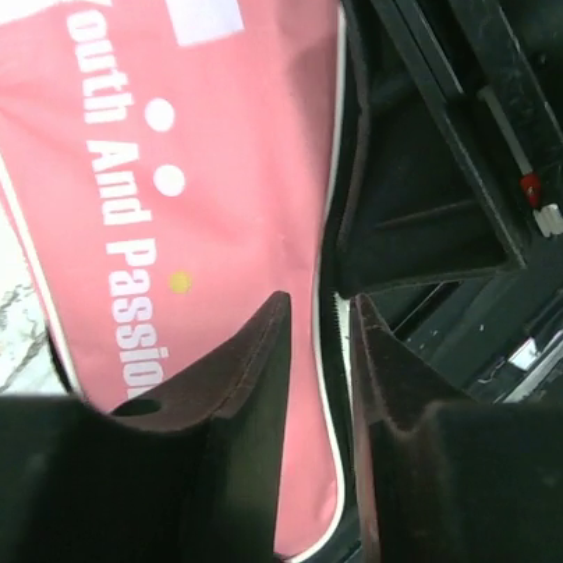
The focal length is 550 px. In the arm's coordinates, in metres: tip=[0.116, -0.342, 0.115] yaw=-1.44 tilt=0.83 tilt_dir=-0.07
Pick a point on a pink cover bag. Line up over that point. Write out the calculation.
Pink cover bag: pixel (140, 42)
Spot straight below the gripper: (291, 272)
Gap right in the image ≈ -0.054 m
Gap up in the image ≈ 0.086 m
Image right, in the arm's axes = (cos(yaw), sin(yaw)) = (cos(-1.44), sin(-1.44)) = (0.130, -0.991)
Image up, in the arm's axes = (-sin(yaw), cos(yaw)) = (0.991, 0.130)
Move = gap right × image right + gap up × image up = -0.054 × (0.130, -0.991) + 0.086 × (0.991, 0.130) = (0.078, 0.065) m
Goal = tip + move = (0.116, -0.342) + (0.078, 0.065) = (0.194, -0.277) m
Length of the move = √(0.078² + 0.065²) = 0.102 m
Lined up to begin with (within 0.02 m)? 0.102 ≥ 0.02, so no
